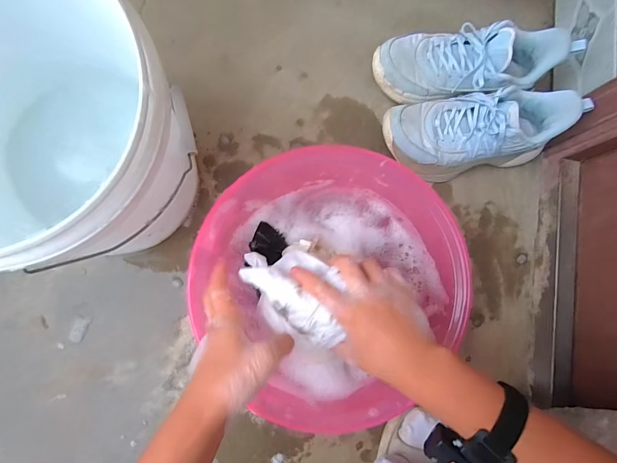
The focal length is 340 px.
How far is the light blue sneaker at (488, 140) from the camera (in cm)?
51.1
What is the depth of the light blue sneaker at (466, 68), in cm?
50.0
